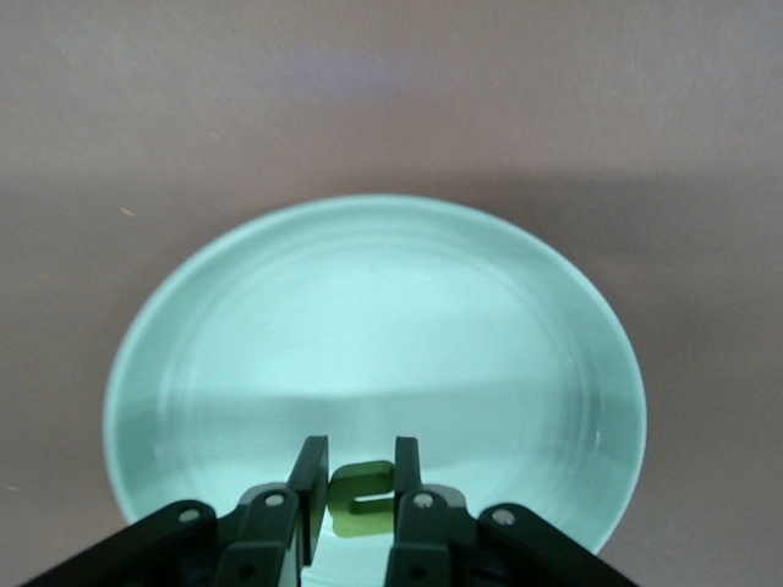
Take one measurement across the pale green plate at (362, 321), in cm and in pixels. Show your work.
Physical size: about 18.0 cm
Edges: (120, 348), (641, 383)
Size in the image = sqrt((641 - 120)^2 + (383 - 348)^2) = 522 px
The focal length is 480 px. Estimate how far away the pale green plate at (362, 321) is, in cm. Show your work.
Distance = focal length * physical size / size in the image = 480 * 18.0 / 522 = 16.6 cm
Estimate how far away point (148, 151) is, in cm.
16.5
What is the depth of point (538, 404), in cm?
19.1
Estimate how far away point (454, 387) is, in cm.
19.0
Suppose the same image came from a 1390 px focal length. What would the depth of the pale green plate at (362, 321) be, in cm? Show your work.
Distance = focal length * physical size / size in the image = 1390 * 18.0 / 522 = 47.9 cm
